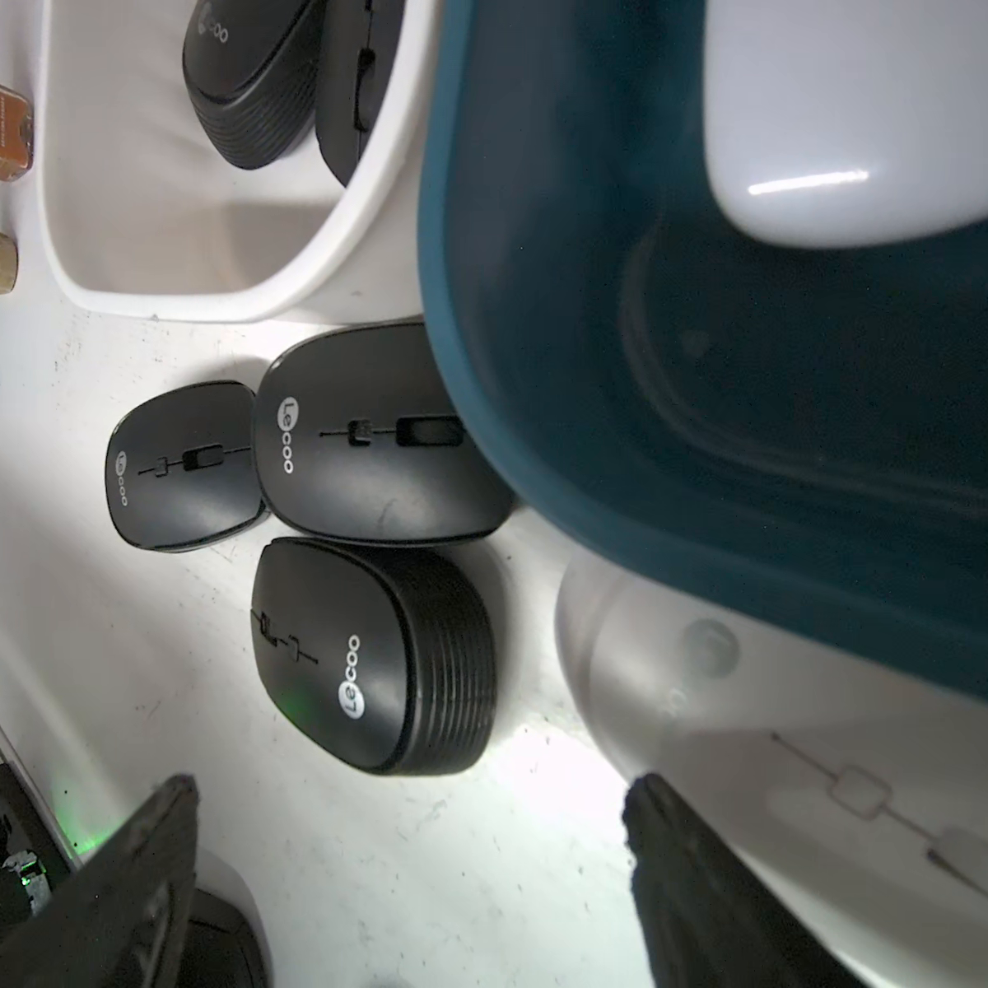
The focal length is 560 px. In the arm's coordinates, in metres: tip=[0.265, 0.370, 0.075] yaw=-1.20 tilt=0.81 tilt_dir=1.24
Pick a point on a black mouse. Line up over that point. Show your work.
Black mouse: at (377, 471)
Where the gripper would land: (567, 703)
Error right in the picture ≈ -0.039 m
Error up in the picture ≈ 0.056 m
Picture right, in the arm's axes = (cos(yaw), sin(yaw)) = (cos(-1.20), sin(-1.20)) = (0.362, -0.932)
Picture up, in the arm's axes = (-sin(yaw), cos(yaw)) = (0.932, 0.362)
Move = error right × picture right + error up × picture up = -0.039 × (0.362, -0.932) + 0.056 × (0.932, 0.362) = (0.038, 0.057) m
Goal = tip + move = (0.265, 0.370) + (0.038, 0.057) = (0.303, 0.427) m
Length of the move = √(0.038² + 0.057²) = 0.069 m
Already lined up (within 0.02 m)? 0.069 ≥ 0.02, so no
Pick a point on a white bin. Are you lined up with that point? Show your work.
White bin: at (184, 238)
Where the gripper would land: (567, 703)
Error right in the picture ≈ -0.137 m
Error up in the picture ≈ 0.140 m
Picture right, in the arm's axes = (cos(yaw), sin(yaw)) = (cos(-1.20), sin(-1.20)) = (0.362, -0.932)
Picture up, in the arm's axes = (-sin(yaw), cos(yaw)) = (0.932, 0.362)
Move = error right × picture right + error up × picture up = -0.137 × (0.362, -0.932) + 0.140 × (0.932, 0.362) = (0.081, 0.178) m
Goal = tip + move = (0.265, 0.370) + (0.081, 0.178) = (0.346, 0.548) m
Length of the move = √(0.081² + 0.178²) = 0.196 m
Lined up (within 0.02 m)? 0.196 ≥ 0.02, so no
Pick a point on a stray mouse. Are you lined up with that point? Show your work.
Stray mouse: at (184, 499)
Where the gripper would land: (567, 703)
Error right in the picture ≈ -0.136 m
Error up in the picture ≈ 0.048 m
Picture right, in the arm's axes = (cos(yaw), sin(yaw)) = (cos(-1.20), sin(-1.20)) = (0.362, -0.932)
Picture up, in the arm's axes = (-sin(yaw), cos(yaw)) = (0.932, 0.362)
Move = error right × picture right + error up × picture up = -0.136 × (0.362, -0.932) + 0.048 × (0.932, 0.362) = (-0.004, 0.144) m
Goal = tip + move = (0.265, 0.370) + (-0.004, 0.144) = (0.261, 0.514) m
Length of the move = √((-0.004)² + 0.144²) = 0.144 m
Lined up (within 0.02 m)? 0.144 ≥ 0.02, so no
